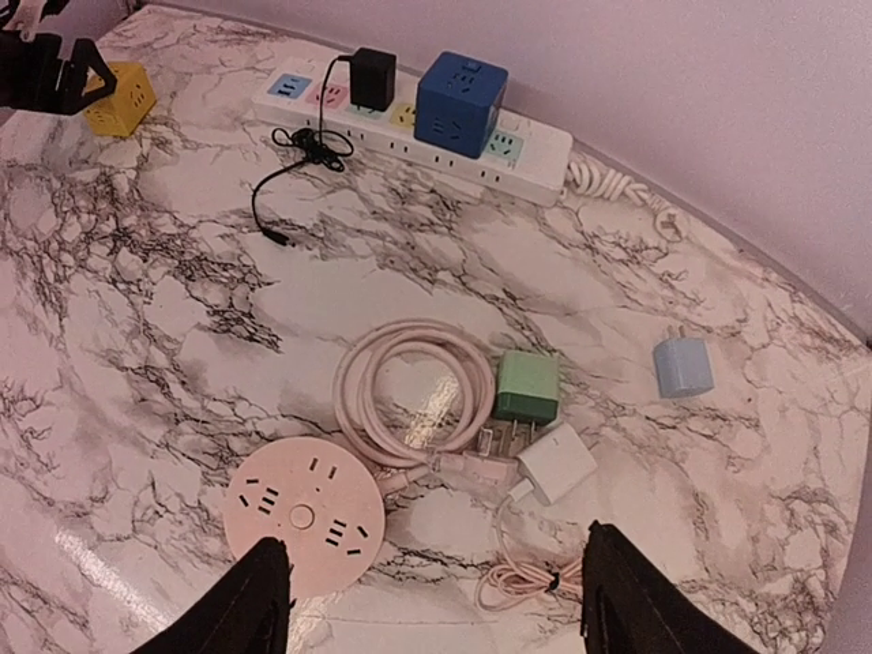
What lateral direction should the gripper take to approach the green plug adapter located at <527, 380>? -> Right
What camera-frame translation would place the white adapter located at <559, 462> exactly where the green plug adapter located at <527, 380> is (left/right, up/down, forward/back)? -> Left 1.8 cm; up 5.2 cm; forward 2.1 cm
